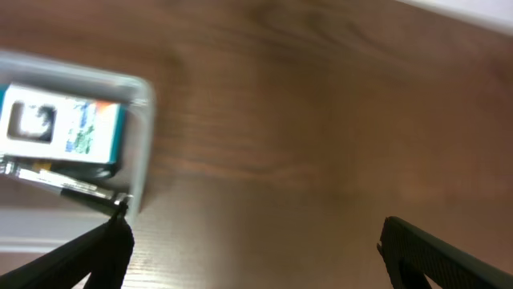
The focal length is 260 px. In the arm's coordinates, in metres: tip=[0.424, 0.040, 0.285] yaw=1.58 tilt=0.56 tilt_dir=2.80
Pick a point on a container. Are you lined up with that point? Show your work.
Container: at (43, 220)
Spot straight below the gripper: (212, 184)
Gap right in the picture ≈ -0.217 m
Gap up in the picture ≈ -0.045 m
Picture right, in the arm's axes = (cos(yaw), sin(yaw)) = (cos(1.58), sin(1.58)) = (-0.009, 1.000)
Picture up, in the arm's axes = (-sin(yaw), cos(yaw)) = (-1.000, -0.009)
Move = gap right × picture right + gap up × picture up = -0.217 × (-0.009, 1.000) + (-0.045) × (-1.000, -0.009) = (0.047, -0.217) m
Target = tip + move = (0.424, 0.040) + (0.047, -0.217) = (0.471, -0.177) m
Distance to move = √(0.047² + (-0.217)²) = 0.222 m
Lined up (within 0.02 m)? 0.222 ≥ 0.02, so no
